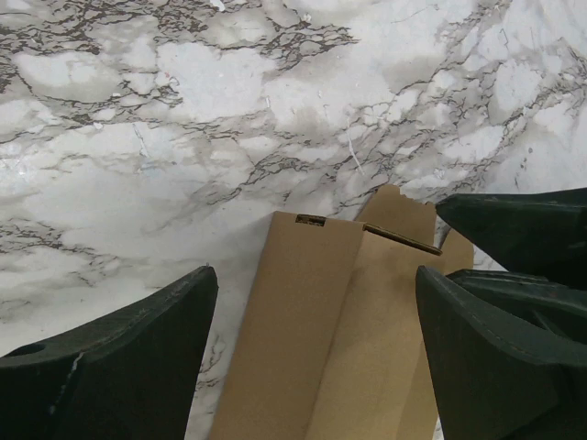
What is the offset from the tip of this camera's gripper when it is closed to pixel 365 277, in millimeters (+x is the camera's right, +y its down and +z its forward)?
(22, 3, 14)

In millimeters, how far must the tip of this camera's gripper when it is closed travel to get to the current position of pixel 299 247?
56

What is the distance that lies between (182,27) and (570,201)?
8.27 inches

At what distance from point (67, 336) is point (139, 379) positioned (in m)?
0.02

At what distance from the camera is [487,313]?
0.09 m

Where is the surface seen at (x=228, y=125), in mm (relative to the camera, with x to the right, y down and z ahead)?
(-36, -53, 228)

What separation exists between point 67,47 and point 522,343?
0.22 m

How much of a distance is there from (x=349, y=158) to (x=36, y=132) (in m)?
0.17

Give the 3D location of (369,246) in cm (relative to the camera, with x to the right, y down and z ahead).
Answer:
(3.2, 1.1, 16.3)

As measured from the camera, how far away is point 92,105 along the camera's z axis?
0.656ft

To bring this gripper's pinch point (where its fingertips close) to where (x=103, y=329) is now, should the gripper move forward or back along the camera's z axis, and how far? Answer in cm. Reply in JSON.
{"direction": "back", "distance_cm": 5.7}

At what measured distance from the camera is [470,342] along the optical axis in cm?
8.8

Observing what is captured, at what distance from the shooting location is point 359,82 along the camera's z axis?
26.4cm

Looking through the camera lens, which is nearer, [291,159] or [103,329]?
[103,329]

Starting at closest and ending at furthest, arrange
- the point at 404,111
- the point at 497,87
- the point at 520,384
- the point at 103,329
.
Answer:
the point at 520,384, the point at 103,329, the point at 404,111, the point at 497,87

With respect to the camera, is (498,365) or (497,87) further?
(497,87)

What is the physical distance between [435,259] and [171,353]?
12.0cm

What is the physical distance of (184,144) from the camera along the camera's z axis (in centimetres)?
21.9

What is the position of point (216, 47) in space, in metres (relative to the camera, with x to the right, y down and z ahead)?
(-0.041, -0.094, 0.222)

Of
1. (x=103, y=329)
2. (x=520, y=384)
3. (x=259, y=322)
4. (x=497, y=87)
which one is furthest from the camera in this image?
(x=497, y=87)

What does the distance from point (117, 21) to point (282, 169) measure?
0.11 metres

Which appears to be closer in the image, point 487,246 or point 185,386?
point 185,386

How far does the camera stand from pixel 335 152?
0.851ft

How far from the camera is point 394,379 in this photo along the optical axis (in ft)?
0.56

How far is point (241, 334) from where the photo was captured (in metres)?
0.24

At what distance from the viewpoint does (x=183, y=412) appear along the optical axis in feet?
0.39

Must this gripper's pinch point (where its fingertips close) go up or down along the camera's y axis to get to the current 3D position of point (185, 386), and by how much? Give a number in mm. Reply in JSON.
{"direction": "down", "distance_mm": 29}
